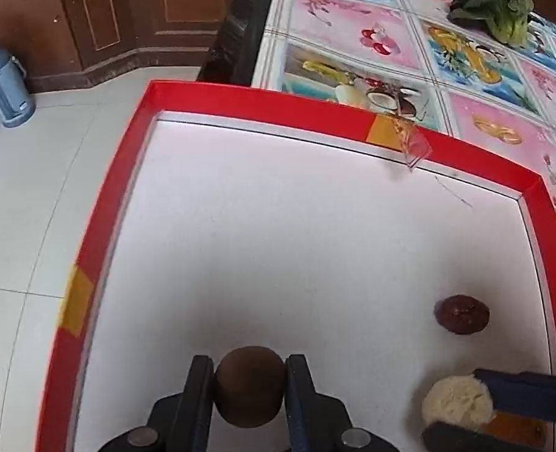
The surface at (540, 411) is at a depth of 109 millimeters.
Between the dark red wrinkled date located at (461, 313) and the round brown rough-skinned fruit located at (250, 386), the more distant from the lens is the dark red wrinkled date.
As for the surface at (312, 282) and the surface at (8, 315), the farther away is the surface at (8, 315).
The segment joining the round brown rough-skinned fruit located at (250, 386) and the surface at (274, 195) has a length of 110 millimeters.
Along the optical axis, the surface at (274, 195) is offset behind the surface at (437, 377) by 35 millimeters.
Out of the surface at (28, 258) and the surface at (114, 146), the one further from the camera is the surface at (114, 146).
From the dark red wrinkled date located at (461, 313) to the surface at (114, 146) it is 1236 millimeters.
